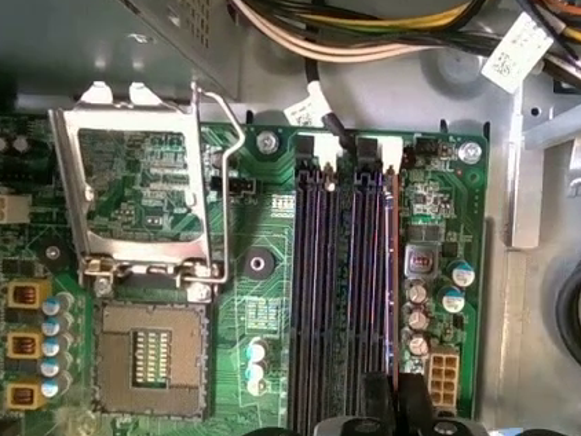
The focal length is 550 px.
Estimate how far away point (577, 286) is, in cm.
20.4
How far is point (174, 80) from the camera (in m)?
0.164
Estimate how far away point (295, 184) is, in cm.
19.1
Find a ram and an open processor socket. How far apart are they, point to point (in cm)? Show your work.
Ram: pixel (393, 278), depth ≈ 18.1 cm
Open processor socket: pixel (149, 359), depth ≈ 19.8 cm
Offset across the image ≈ 9.3 cm
Depth offset = 19.8 − 18.1 = 1.7 cm
Distance = √(offset across the image² + depth offset²) = √(9.3² + 1.7²) = 9.5 cm
